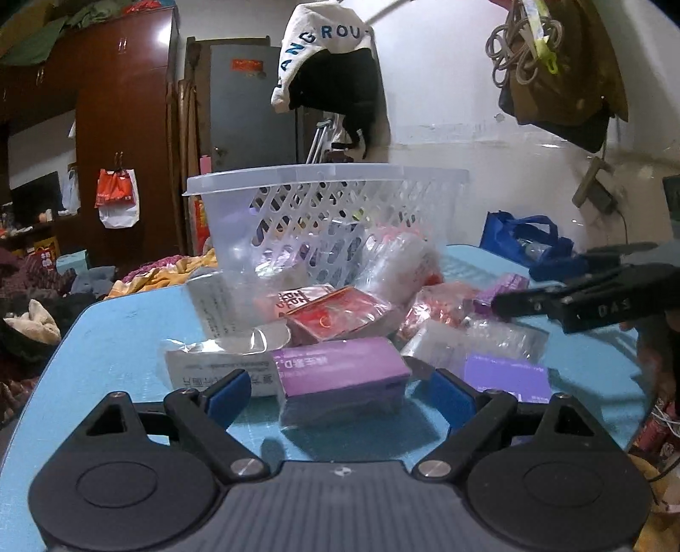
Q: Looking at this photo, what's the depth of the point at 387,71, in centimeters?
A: 114.0 cm
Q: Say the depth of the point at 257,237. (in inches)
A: 9.5 in
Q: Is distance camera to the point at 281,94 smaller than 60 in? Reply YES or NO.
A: YES
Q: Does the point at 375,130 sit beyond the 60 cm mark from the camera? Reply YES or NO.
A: YES
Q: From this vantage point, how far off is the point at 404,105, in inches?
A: 43.5 in
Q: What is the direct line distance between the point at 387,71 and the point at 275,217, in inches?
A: 53.2 in
